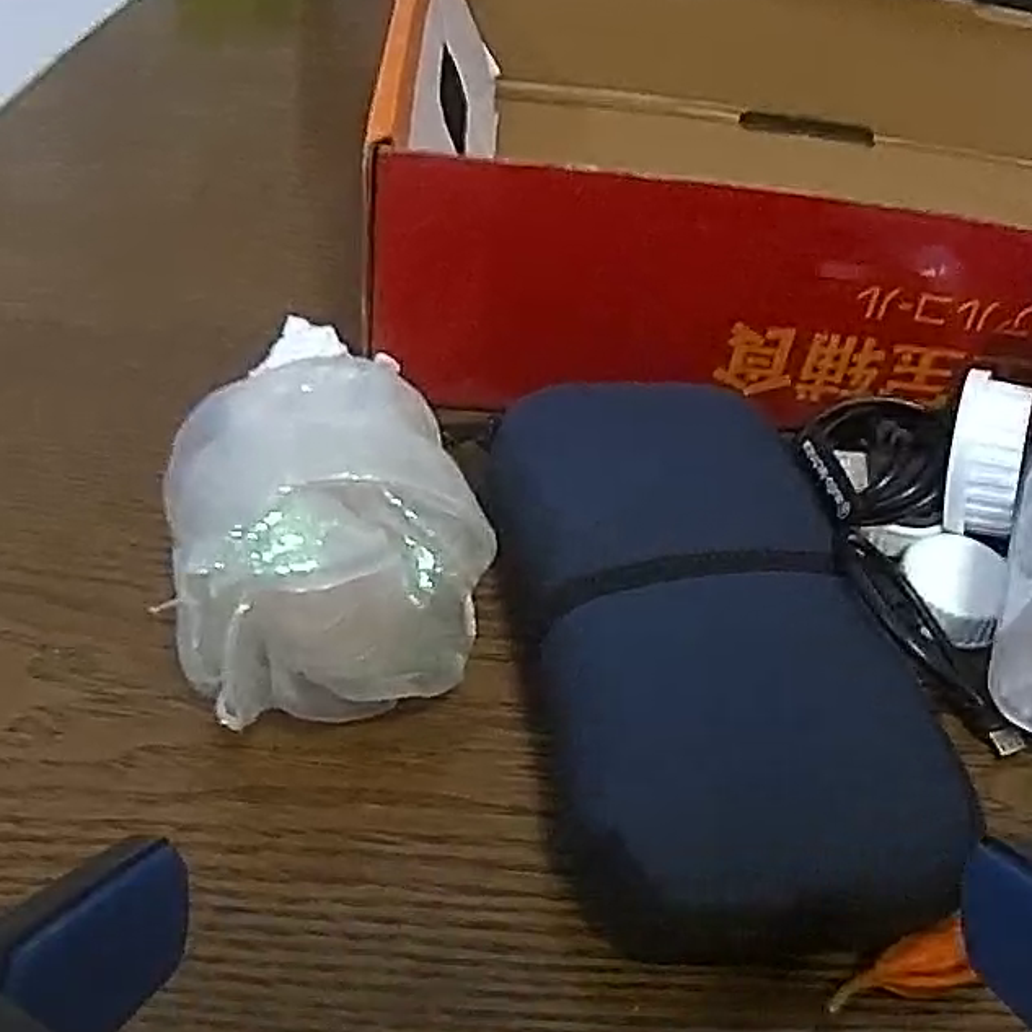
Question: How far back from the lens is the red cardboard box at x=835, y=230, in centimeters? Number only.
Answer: 27.5

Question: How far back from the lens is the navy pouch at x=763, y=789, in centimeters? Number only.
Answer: 20.0

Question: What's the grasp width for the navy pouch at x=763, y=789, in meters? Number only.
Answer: 0.066

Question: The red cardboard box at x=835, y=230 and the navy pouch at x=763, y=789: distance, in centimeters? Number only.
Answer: 14.0

